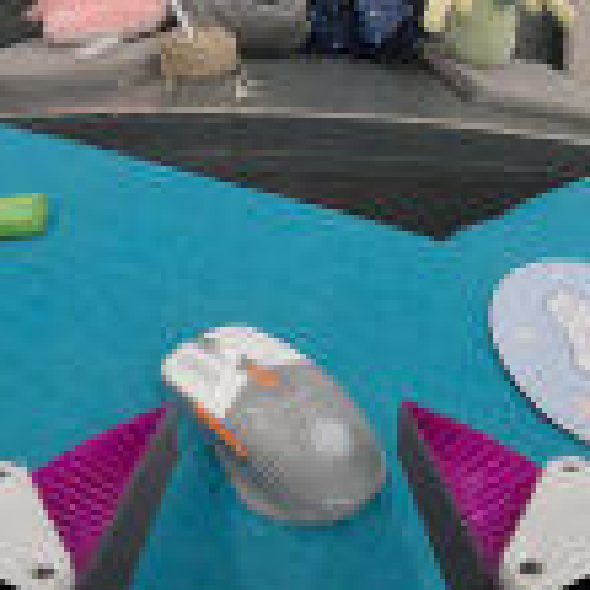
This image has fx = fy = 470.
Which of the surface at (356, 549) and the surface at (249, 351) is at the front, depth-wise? surface at (356, 549)
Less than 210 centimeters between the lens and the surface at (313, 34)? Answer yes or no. yes
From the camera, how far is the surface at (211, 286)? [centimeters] 31.8
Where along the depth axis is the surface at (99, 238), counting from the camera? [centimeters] 34.9
